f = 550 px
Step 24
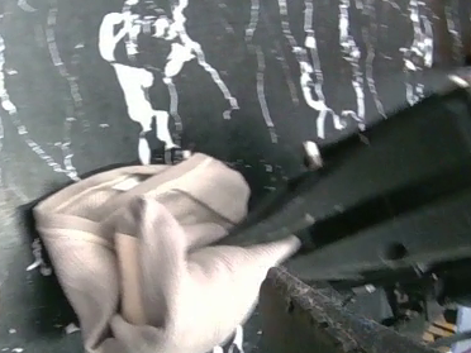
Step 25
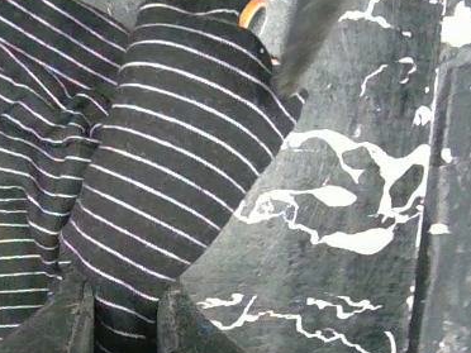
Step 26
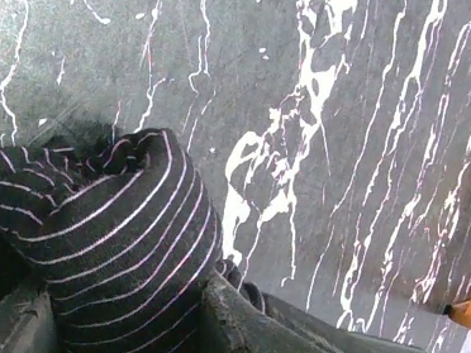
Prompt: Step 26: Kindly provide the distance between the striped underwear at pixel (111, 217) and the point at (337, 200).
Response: 18 centimeters.

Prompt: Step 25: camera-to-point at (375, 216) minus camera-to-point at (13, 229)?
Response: 6 centimeters.

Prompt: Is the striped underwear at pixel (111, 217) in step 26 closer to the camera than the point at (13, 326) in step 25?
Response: Yep.

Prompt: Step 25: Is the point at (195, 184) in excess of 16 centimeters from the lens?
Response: Nope.

